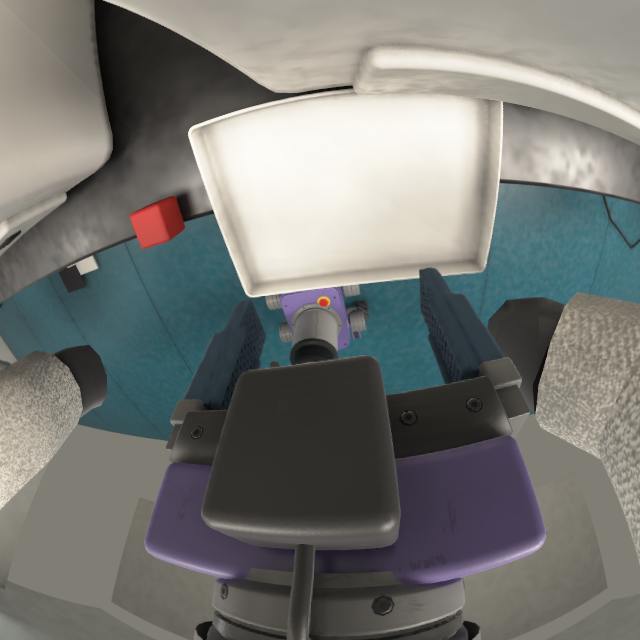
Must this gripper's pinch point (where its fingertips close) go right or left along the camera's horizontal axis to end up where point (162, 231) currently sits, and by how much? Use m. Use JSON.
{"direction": "left", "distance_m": 0.203}

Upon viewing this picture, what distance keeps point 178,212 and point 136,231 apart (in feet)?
0.204

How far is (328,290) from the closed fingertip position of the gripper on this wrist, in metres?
0.844

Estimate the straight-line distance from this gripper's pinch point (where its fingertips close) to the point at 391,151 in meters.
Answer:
0.225

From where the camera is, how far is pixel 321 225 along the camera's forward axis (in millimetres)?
340

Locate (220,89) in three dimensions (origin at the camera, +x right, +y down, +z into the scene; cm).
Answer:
(-11.6, -26.9, 23.2)

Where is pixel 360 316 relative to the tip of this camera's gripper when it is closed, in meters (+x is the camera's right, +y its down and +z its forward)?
(0.159, -0.006, 0.993)

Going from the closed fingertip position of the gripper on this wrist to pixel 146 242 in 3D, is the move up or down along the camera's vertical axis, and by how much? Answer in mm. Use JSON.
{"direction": "up", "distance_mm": 91}

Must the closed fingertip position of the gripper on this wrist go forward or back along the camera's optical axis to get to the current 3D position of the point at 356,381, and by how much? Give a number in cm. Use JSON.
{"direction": "back", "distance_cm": 10.7}

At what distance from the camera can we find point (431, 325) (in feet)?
0.432

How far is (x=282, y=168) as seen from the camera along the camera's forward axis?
288 millimetres

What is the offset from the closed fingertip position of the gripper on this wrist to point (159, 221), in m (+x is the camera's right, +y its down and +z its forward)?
(-0.205, -0.111, 0.127)

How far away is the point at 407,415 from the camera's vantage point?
0.212ft

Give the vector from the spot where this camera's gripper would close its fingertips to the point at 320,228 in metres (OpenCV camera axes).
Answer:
(-0.009, -0.108, 0.185)

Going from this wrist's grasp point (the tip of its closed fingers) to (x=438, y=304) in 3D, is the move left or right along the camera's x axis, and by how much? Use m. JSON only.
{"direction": "right", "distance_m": 0.042}

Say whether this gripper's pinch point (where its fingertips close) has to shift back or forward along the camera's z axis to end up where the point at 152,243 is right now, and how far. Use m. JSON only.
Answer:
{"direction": "forward", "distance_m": 0.144}

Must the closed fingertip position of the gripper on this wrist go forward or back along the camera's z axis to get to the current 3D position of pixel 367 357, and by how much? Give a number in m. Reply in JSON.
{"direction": "back", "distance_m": 0.103}

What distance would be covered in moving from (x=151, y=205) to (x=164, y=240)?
48 mm

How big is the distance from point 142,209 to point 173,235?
0.055 m

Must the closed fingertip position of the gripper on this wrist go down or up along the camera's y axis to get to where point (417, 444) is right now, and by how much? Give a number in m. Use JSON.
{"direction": "down", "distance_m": 0.038}
